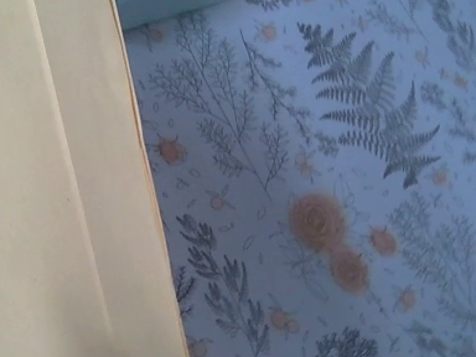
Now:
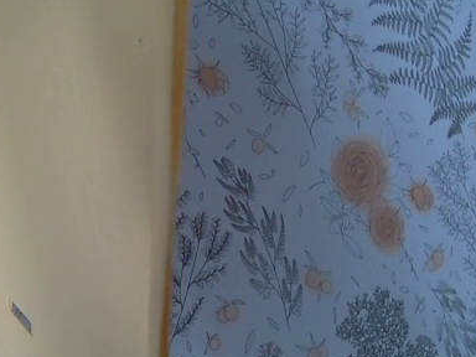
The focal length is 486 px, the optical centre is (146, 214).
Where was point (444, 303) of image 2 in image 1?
[420, 342]
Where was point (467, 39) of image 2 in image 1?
[412, 103]
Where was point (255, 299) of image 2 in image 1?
[223, 337]
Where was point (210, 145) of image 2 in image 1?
[172, 205]
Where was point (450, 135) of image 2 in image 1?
[406, 186]
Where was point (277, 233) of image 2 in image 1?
[239, 278]
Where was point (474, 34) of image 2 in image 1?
[418, 98]
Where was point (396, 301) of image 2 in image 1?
[367, 341]
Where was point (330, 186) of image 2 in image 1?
[288, 235]
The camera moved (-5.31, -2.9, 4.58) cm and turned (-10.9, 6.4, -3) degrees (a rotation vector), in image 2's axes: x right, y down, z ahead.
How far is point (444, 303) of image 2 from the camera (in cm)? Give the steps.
Match in image 1: (420, 342)
Lens distortion: small
Without the rotation = (420, 342) rotated by (10.9, -6.4, 3) degrees = (341, 254)
Disparity in x = 341 − 444 = -103 px
Pixels from centre = 341 − 146 = 195 px
Depth = (focal length × move right − pixels from centre × move ahead) / disparity = (486 × (-5.31) − 195 × 4.58) / (-103) = (-2580.66 − 893.1) / (-103) = -3473.76 / (-103) = 33.7 cm
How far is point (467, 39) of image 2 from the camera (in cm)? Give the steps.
Match in image 1: (412, 103)
Lens distortion: too large to triangulate
Estimated depth ≈ 35.2 cm
